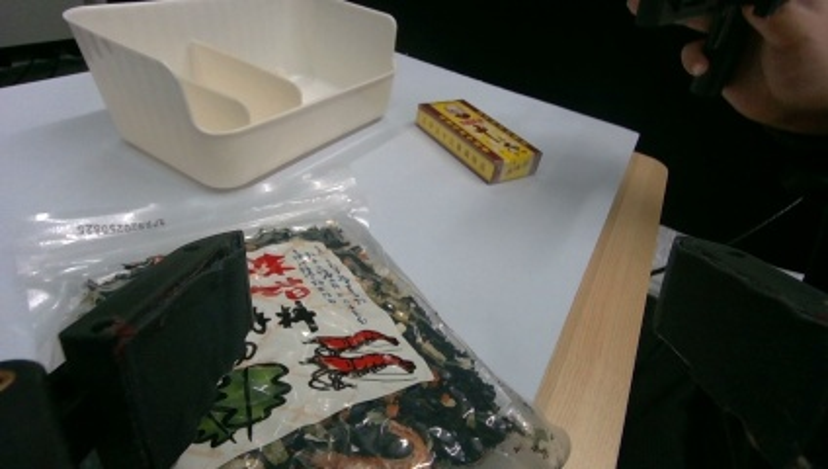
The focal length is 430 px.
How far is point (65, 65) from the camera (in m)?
1.79
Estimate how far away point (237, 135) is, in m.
0.27
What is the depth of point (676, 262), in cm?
8.2
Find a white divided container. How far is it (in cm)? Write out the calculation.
Pixel: (237, 81)
Edges: (102, 94), (389, 94)
Apparent size = 389 - 102 = 287 px
Physical size ~ 22.9 cm
Depth = focal length * physical size / apparent size = 430 * 22.9 / 287 = 34.3 cm
